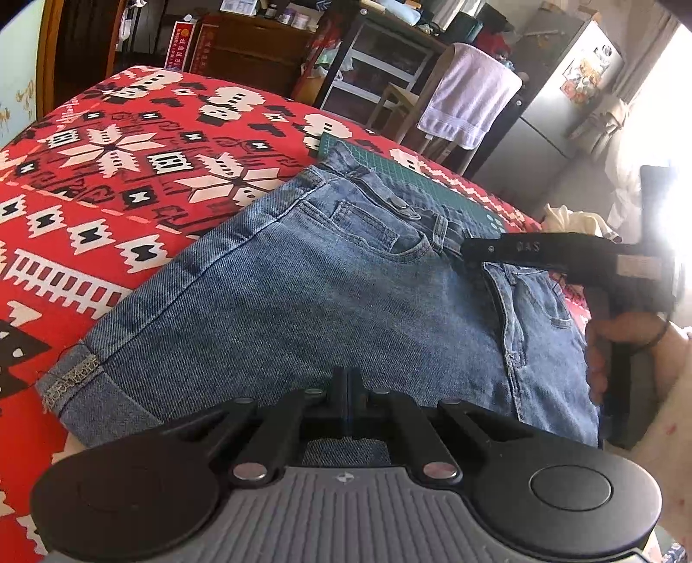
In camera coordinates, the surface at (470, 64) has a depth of 77.1 centimeters.
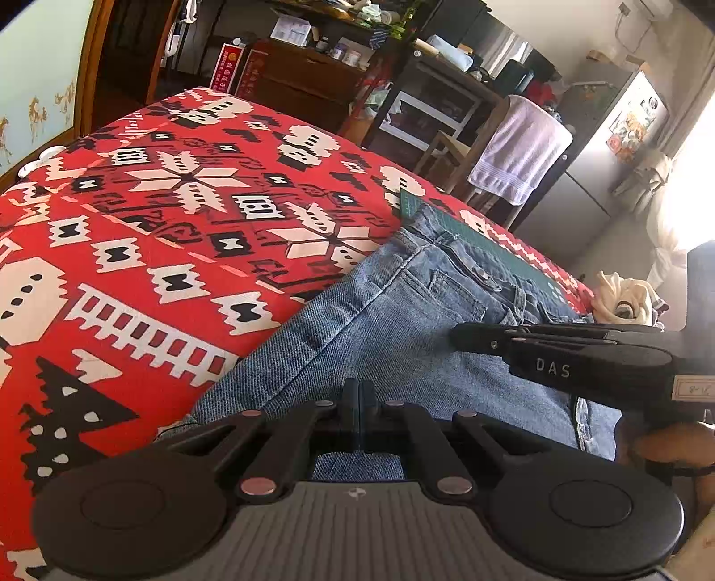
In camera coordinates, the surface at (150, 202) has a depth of 19.2 centimeters.
